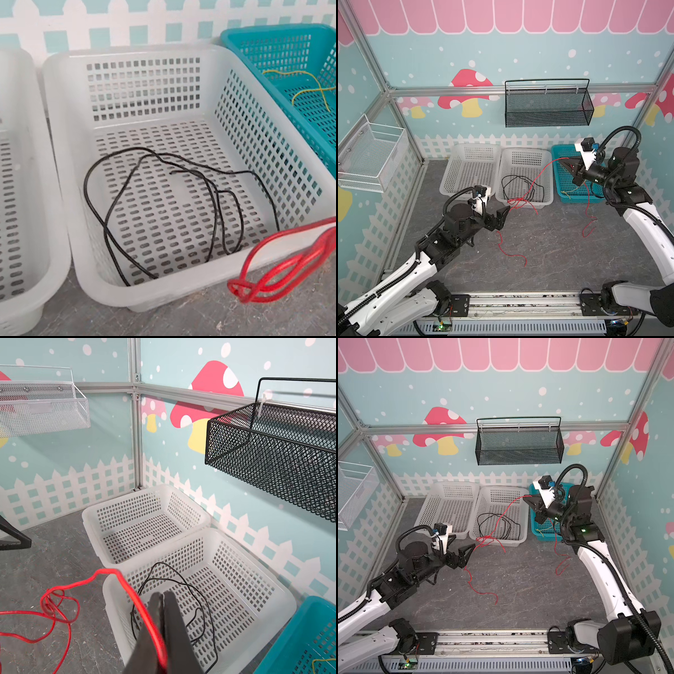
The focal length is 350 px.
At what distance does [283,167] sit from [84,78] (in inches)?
11.41

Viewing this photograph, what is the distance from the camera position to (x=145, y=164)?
1.670 ft

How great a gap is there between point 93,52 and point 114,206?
20.1 centimetres

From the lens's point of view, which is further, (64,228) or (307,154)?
(307,154)

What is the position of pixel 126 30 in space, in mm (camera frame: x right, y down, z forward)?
(-58, -204, 582)

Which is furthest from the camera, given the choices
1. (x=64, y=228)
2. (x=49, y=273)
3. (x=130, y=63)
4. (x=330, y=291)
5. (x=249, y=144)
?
(x=130, y=63)

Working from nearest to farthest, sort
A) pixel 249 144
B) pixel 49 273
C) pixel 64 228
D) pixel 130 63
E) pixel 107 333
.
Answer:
1. pixel 49 273
2. pixel 64 228
3. pixel 107 333
4. pixel 249 144
5. pixel 130 63

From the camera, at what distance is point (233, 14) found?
63.4 centimetres

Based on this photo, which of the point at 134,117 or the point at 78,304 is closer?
the point at 78,304

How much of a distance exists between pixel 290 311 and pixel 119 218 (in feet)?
0.73

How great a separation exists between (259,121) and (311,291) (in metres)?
0.22

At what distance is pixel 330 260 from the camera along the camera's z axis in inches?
16.22

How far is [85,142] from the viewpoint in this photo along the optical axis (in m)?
0.52

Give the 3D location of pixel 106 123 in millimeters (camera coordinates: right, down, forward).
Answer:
(-82, -61, 552)

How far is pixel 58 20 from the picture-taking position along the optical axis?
1.771 ft

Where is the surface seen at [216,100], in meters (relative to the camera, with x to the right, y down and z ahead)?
(0.084, -0.105, 0.573)

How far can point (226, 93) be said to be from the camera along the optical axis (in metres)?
0.55

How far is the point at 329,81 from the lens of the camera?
67.5cm

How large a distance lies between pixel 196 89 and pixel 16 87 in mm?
245

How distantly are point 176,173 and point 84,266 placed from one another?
0.765 ft

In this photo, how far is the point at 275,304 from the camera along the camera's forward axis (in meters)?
0.37

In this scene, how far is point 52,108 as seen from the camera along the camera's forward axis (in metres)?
0.42

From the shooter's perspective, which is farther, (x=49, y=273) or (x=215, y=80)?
(x=215, y=80)
